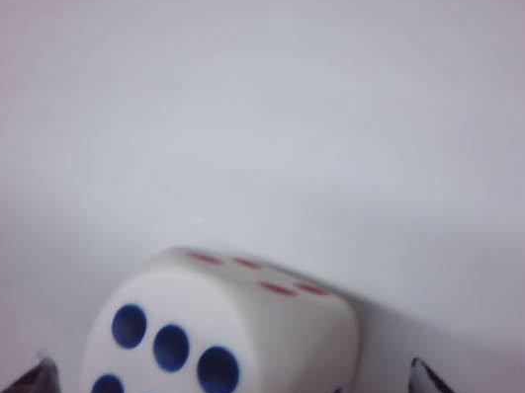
Tool tip moves 2 centimetres along its heading. Still short of the dice seen at column 208, row 341 afterwards?
yes

Check whether the end effector's approach axis comes within 2.3 centimetres of the dice seen at column 208, row 341.
no

